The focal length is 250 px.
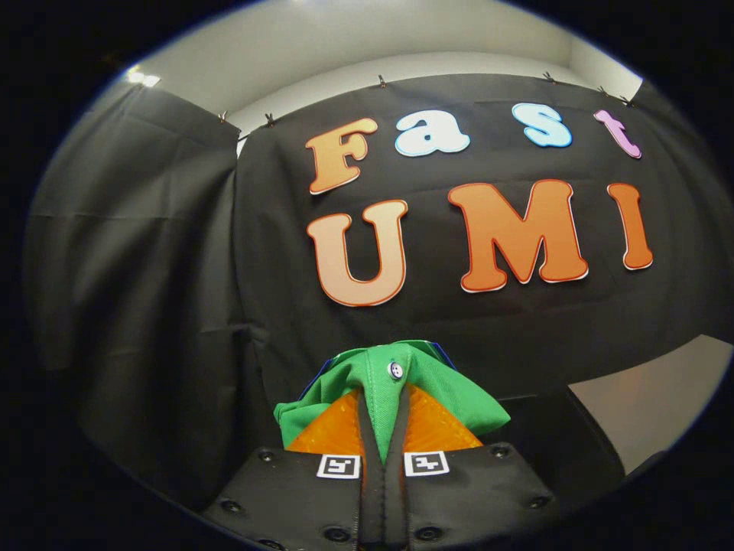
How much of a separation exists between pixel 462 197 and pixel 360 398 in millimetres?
669

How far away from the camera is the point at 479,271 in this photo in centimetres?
61.8

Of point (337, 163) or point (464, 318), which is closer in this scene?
point (464, 318)

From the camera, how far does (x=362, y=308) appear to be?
0.762 metres

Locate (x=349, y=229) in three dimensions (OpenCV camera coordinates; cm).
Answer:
(-5.5, -16.7, 77.5)

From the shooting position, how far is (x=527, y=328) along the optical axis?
0.567 meters

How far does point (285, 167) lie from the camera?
905 millimetres

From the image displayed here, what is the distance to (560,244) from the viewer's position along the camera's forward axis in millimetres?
526

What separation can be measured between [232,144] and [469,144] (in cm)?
101.4

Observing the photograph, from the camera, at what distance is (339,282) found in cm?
78.8

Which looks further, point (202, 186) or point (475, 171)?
point (202, 186)

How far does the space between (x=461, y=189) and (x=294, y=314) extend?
723mm

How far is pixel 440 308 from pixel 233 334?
0.668 m

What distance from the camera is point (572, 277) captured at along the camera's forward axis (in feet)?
1.687

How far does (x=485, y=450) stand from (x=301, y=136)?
46.35 inches

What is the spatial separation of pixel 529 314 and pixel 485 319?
0.127 meters

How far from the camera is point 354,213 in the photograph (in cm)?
77.1

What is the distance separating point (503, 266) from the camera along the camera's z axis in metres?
0.592

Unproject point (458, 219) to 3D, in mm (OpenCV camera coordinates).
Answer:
(248, -179, 640)

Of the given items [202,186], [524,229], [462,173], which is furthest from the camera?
[202,186]

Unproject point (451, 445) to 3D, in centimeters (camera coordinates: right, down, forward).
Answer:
(3.1, 7.4, 7.1)

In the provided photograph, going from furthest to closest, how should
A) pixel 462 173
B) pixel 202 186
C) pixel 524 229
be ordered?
1. pixel 202 186
2. pixel 462 173
3. pixel 524 229

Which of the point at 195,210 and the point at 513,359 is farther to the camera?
the point at 195,210
